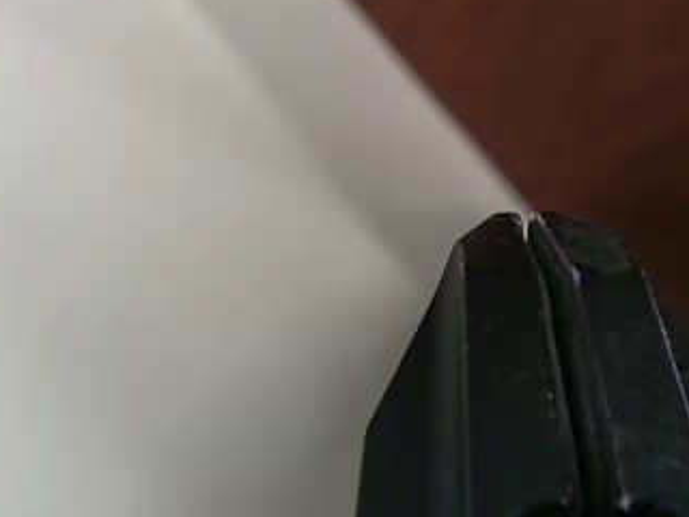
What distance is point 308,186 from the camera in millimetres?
112

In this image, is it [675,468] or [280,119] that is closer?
[675,468]

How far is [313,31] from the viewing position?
0.392 ft

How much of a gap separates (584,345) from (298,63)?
0.224ft

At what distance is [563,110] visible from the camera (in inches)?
3.63

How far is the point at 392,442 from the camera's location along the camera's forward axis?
0.204 feet

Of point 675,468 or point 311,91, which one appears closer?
point 675,468

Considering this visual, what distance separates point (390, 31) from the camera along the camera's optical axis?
11.5cm

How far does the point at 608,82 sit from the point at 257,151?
0.05 meters

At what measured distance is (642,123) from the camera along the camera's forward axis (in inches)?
3.25

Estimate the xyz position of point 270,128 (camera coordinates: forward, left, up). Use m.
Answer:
(0.114, 0.010, 0.017)

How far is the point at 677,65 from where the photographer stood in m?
0.07

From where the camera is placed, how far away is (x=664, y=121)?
0.262 feet

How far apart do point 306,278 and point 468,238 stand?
34 millimetres

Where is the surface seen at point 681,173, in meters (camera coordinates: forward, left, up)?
(0.081, -0.033, 0.008)

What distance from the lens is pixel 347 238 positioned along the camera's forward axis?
109 millimetres

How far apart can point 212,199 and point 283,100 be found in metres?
0.02

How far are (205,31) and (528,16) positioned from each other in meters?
0.05

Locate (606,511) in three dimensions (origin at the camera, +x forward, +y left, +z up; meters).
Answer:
(0.056, -0.017, -0.016)
